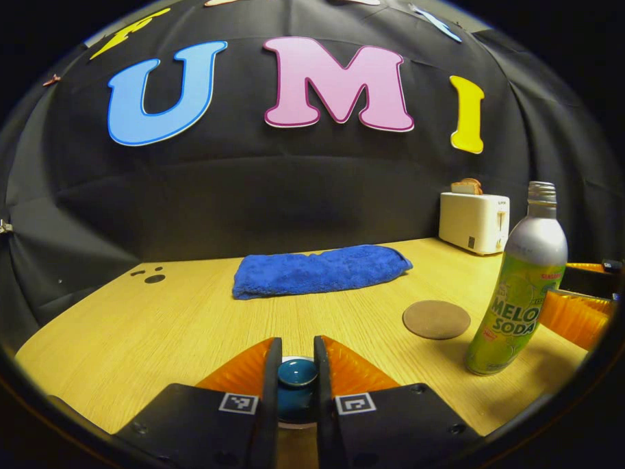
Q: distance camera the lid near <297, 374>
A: 9.6 centimetres
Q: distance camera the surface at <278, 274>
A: 37.0 centimetres
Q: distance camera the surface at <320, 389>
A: 7.5 centimetres
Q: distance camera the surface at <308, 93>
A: 38.7 centimetres
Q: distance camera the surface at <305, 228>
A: 52.2 centimetres
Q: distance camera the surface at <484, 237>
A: 41.9 centimetres
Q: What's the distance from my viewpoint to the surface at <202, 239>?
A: 48.5 centimetres
